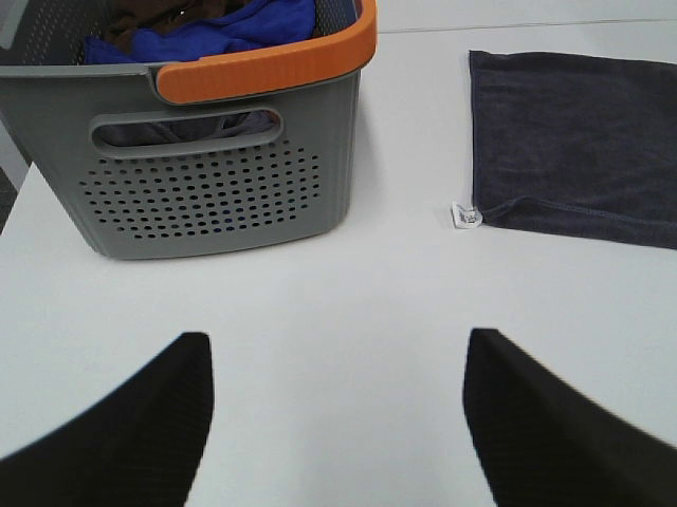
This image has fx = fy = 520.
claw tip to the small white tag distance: 377 mm
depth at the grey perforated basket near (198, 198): 386 mm
